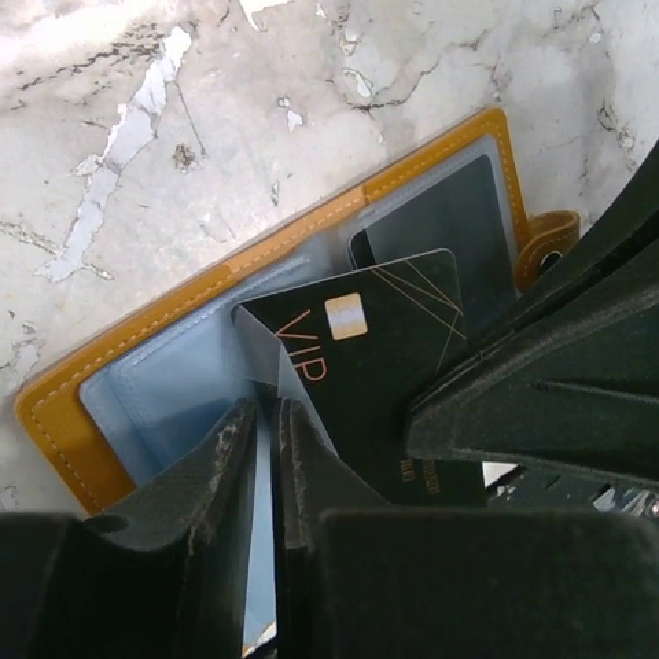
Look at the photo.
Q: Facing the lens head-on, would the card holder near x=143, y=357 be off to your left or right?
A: right
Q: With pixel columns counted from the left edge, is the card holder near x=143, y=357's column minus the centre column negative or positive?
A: negative
